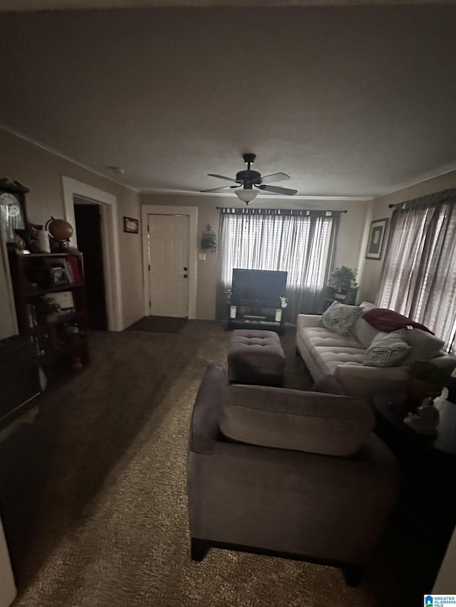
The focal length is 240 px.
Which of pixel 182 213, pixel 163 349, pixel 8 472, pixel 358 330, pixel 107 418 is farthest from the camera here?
pixel 182 213

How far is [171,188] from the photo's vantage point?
4074 mm

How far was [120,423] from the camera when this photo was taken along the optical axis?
2.04 metres

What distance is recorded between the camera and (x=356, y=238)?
4.29 m

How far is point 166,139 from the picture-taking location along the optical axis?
81.1 inches

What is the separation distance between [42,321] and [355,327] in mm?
3442

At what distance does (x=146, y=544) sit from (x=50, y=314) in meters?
2.10

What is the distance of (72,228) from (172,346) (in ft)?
6.36

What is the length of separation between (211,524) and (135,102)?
240 cm

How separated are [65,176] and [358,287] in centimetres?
451

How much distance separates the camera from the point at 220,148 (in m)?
2.22

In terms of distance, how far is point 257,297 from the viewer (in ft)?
14.0

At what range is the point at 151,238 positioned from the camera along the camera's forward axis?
4574 mm

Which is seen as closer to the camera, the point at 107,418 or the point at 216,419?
the point at 216,419

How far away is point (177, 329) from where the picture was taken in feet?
13.9

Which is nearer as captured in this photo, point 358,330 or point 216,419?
point 216,419

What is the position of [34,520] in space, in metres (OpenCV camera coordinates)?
(-1.06, 1.19, 1.32)

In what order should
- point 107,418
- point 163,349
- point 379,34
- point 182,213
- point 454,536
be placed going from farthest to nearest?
1. point 182,213
2. point 163,349
3. point 107,418
4. point 379,34
5. point 454,536

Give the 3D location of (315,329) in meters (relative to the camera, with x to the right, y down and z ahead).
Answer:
(1.13, 0.34, 3.12)

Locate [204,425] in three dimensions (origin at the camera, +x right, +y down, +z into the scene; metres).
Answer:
(-0.11, 0.54, 1.08)

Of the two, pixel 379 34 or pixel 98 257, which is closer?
pixel 379 34

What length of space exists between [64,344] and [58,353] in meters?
0.14

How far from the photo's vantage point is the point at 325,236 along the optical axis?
430 cm
